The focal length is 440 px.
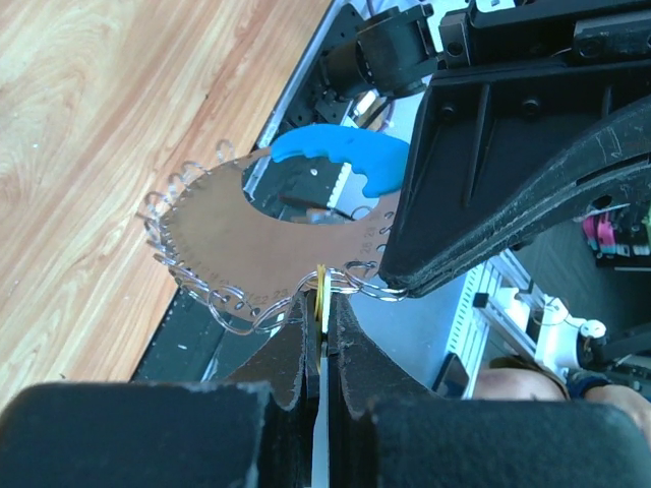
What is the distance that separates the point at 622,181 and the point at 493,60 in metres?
0.064

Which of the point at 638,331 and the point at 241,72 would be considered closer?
the point at 241,72

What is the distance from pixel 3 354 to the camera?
1.073ft

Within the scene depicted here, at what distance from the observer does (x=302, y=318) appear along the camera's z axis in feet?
0.372

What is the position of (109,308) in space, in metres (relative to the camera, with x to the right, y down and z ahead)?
(-0.188, 0.056, 0.379)

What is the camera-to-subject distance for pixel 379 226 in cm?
17.6

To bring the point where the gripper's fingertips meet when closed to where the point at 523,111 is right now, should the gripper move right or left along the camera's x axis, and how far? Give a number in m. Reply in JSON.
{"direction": "right", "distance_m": 0.071}

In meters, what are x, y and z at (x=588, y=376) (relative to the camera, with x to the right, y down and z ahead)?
(0.540, 0.273, 0.892)

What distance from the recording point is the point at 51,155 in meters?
0.350

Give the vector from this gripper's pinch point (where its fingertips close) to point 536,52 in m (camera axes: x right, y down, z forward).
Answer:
(0.078, -0.089, 0.011)

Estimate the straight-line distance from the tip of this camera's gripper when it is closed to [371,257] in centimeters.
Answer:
2.8

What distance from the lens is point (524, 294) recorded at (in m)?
0.921

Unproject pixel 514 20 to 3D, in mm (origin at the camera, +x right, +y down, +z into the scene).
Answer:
(66, -78, 153)

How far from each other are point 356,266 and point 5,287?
0.302 m

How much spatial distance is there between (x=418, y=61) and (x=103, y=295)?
1.236 feet

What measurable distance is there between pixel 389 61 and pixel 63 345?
40.1cm

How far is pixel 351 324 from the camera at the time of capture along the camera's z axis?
0.360 ft

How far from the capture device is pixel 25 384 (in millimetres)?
337

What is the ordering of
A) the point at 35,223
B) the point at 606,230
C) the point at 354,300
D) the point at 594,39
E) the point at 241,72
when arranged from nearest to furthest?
the point at 594,39 → the point at 35,223 → the point at 241,72 → the point at 354,300 → the point at 606,230

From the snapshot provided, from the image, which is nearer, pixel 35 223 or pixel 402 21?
pixel 35 223

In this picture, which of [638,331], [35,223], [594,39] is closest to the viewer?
[594,39]

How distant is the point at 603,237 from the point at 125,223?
4.450 metres

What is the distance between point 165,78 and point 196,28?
2.61 inches

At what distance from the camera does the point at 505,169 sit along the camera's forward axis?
0.489 ft

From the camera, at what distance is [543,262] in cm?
326.4

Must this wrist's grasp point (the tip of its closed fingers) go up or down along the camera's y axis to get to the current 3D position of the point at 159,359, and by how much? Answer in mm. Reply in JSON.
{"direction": "down", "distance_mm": 89}

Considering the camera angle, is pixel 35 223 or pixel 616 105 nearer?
pixel 616 105
